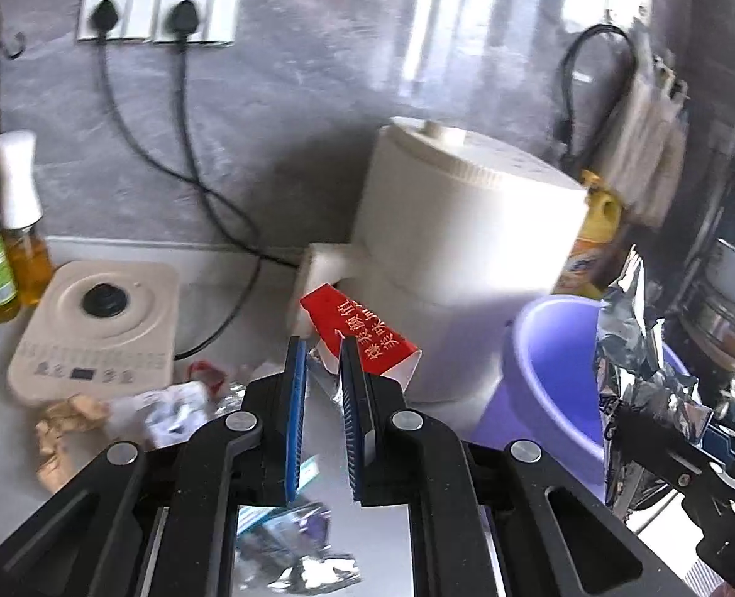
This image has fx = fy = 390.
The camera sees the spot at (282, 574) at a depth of 20.7 cm.
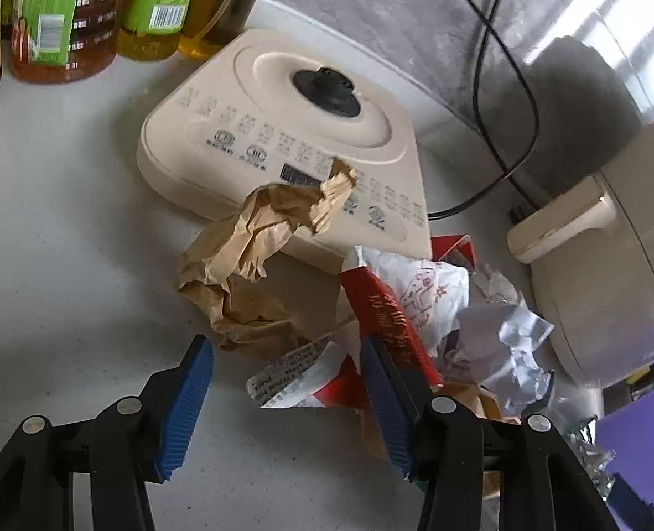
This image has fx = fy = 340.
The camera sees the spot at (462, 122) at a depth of 31.8 cm.
